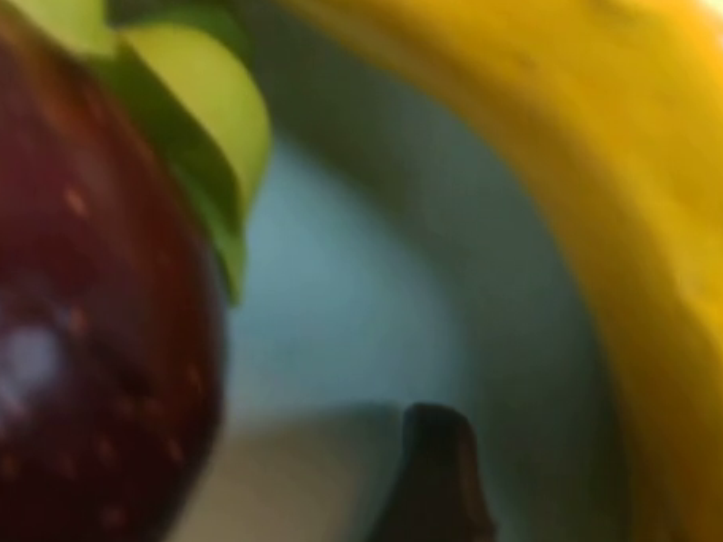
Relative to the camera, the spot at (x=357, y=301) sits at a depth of 11.5 cm.
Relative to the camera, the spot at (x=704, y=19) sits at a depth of 7.9 cm.
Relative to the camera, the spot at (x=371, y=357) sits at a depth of 11.6 cm.
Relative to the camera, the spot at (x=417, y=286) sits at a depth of 11.5 cm.
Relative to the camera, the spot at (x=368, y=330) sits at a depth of 11.5 cm.
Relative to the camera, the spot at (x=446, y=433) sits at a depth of 10.7 cm.
